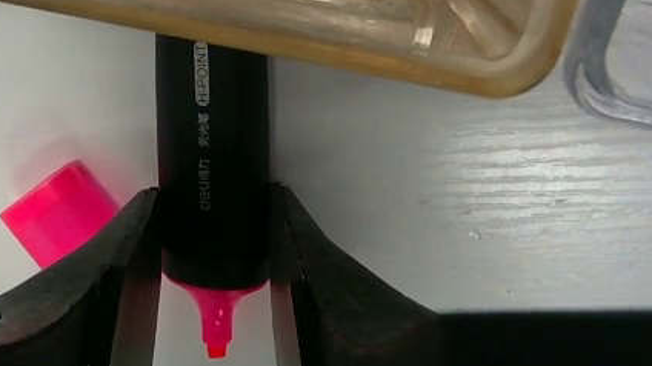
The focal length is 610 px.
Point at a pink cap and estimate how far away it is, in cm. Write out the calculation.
Pixel: (69, 206)
Edge pixels: (22, 244), (100, 184)
Size in pixels = sqrt((100 - 22)^2 + (244 - 184)^2) = 98 px
True size: about 2.5 cm
Distance = focal length * true size / size in pixels = 610 * 2.5 / 98 = 15.6 cm
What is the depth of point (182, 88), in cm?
13.3
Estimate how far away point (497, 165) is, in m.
0.14
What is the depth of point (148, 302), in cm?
11.4
